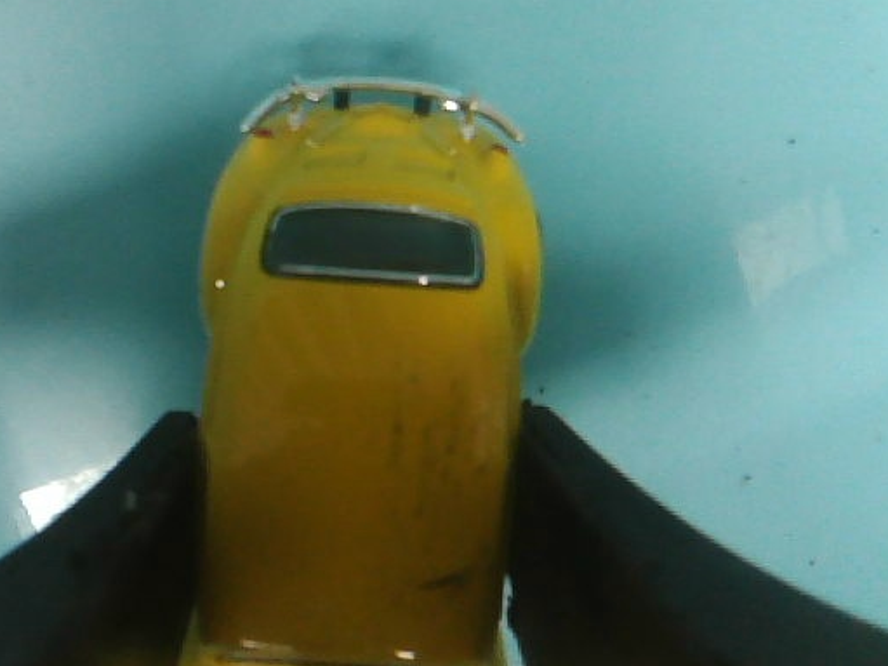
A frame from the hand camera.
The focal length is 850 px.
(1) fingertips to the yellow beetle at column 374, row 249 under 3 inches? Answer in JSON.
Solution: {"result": true}
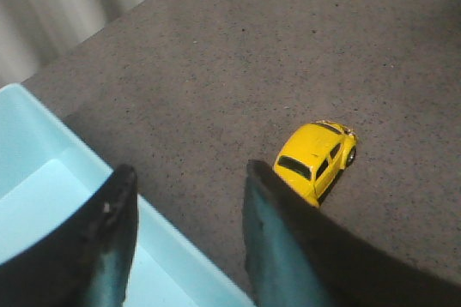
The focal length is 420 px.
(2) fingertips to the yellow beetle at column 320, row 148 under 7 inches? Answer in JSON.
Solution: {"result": false}
